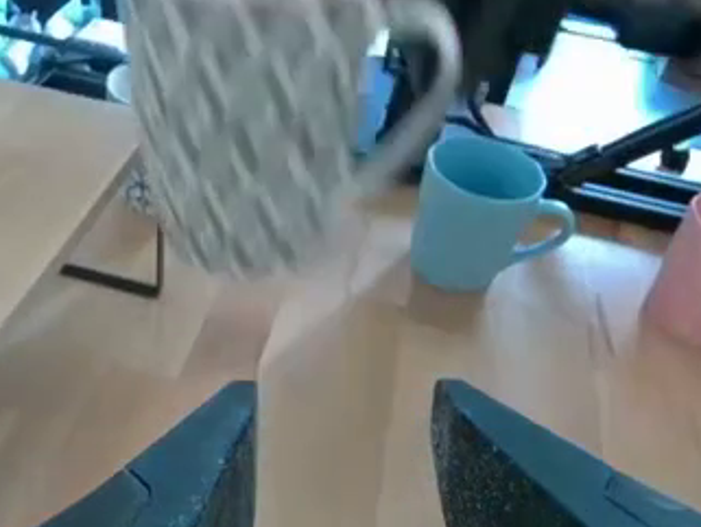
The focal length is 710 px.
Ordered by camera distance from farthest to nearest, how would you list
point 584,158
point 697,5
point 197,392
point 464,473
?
point 584,158, point 197,392, point 697,5, point 464,473

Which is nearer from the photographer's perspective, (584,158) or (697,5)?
(697,5)

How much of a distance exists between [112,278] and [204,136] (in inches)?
13.01

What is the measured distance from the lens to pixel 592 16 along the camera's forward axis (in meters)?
0.289

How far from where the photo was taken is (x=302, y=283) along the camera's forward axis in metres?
0.554

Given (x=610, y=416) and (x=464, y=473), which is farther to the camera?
(x=610, y=416)

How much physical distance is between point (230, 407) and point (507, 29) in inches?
7.99

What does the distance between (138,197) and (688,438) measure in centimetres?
44.8

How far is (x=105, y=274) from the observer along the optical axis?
518 millimetres

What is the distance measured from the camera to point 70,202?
34.4 centimetres

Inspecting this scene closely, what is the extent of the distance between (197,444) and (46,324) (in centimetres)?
43.9

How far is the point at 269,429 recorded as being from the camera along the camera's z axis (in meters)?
0.445

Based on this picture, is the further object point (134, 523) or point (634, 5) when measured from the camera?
point (634, 5)

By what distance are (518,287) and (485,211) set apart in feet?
0.363

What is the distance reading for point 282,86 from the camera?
21.0 cm

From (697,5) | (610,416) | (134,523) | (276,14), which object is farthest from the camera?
(610,416)

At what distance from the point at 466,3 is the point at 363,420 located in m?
0.284

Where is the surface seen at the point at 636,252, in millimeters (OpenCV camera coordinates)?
(258, -9, 674)

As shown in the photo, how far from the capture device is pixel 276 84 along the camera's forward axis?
0.685ft

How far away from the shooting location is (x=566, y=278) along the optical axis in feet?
2.041

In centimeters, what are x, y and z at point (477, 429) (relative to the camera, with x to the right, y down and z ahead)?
(1.5, 2.0, 8.8)

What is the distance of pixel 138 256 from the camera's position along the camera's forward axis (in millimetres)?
542

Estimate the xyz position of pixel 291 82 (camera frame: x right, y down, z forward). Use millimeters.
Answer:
(-18, -53, 210)
